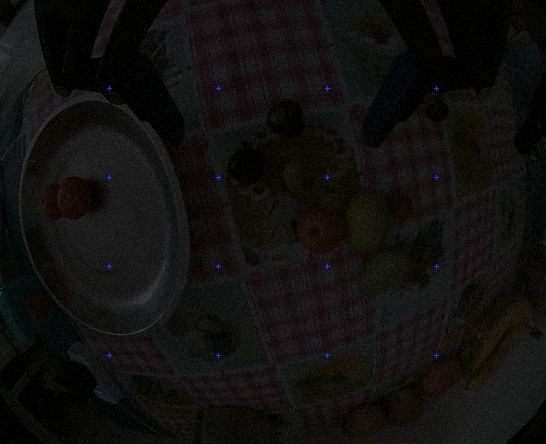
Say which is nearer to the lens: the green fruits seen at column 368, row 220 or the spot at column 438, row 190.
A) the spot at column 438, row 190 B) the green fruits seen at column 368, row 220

B

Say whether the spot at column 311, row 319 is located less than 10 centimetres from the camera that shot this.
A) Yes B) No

B

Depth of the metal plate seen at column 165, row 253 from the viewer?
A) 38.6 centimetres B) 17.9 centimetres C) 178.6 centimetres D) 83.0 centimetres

B

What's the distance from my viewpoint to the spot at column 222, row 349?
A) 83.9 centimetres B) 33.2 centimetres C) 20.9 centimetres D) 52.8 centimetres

C

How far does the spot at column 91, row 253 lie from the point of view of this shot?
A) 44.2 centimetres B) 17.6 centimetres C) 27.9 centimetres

B

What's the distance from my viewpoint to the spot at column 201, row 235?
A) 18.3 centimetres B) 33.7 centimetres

A

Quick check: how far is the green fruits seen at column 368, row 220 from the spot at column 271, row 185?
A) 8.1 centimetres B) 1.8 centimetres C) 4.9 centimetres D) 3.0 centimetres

A

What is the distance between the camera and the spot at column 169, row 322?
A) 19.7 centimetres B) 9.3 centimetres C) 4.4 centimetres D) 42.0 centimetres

A

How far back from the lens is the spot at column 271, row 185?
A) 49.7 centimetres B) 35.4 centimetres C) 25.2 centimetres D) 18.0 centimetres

D

